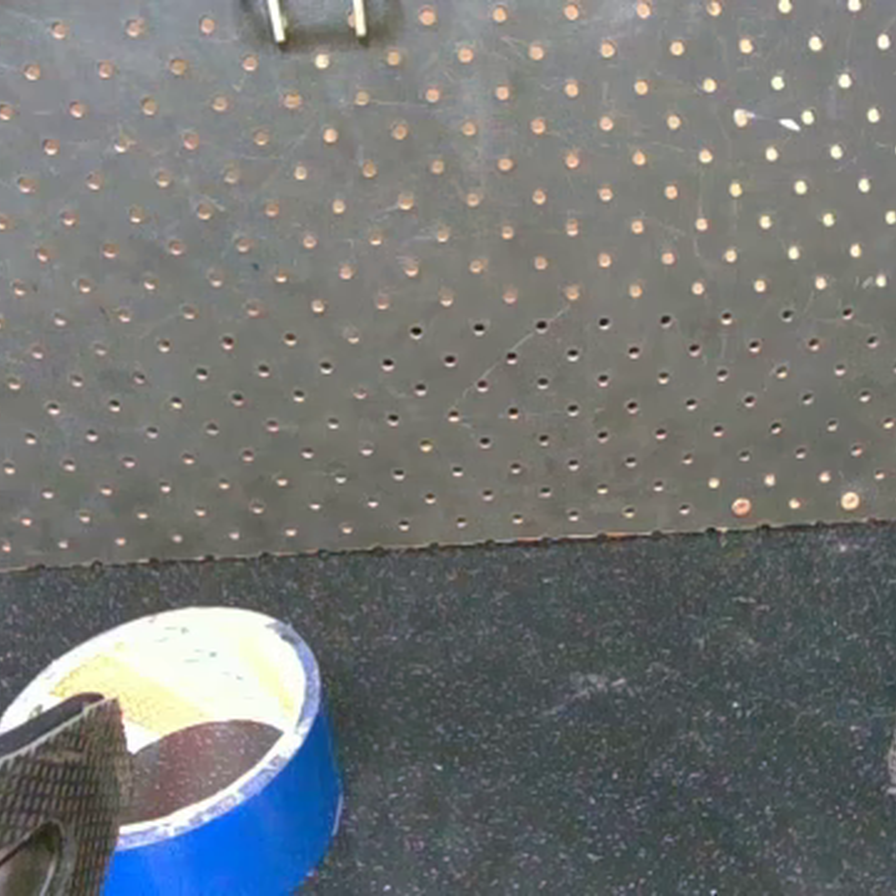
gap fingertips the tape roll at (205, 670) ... 8.6 inches
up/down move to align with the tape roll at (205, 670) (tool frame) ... down 5.0 inches
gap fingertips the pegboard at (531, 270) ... 9.5 inches
